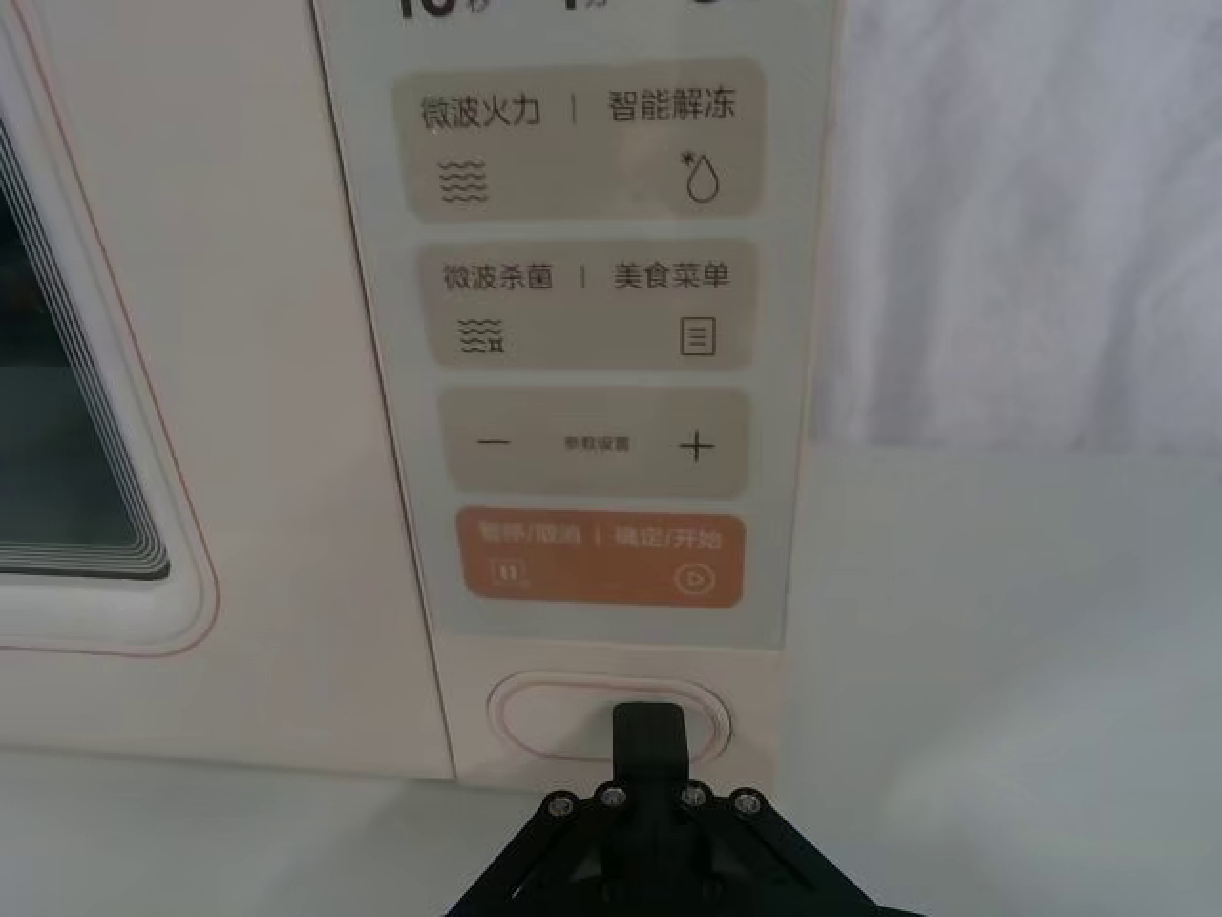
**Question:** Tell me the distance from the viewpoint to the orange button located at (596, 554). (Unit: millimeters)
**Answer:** 154 mm

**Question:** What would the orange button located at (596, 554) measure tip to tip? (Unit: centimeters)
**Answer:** 5.8 cm

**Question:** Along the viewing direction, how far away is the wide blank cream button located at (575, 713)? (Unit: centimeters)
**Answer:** 17.6 cm

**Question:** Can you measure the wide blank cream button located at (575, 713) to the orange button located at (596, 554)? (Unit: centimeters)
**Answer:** 4.6 cm

